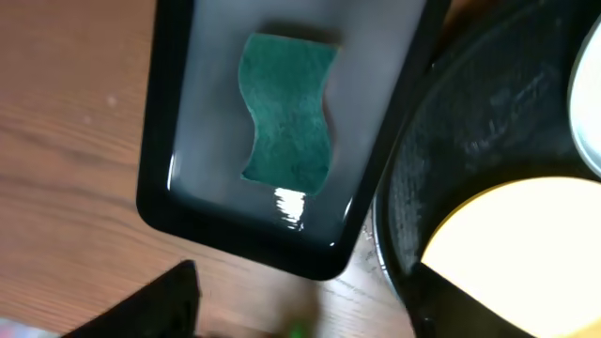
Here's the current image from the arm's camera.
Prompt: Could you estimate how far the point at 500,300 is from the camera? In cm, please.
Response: Around 28.4 centimeters.

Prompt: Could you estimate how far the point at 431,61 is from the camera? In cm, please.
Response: Around 22.8 centimeters.

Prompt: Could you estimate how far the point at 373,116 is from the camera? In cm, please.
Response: Around 24.9 centimeters.

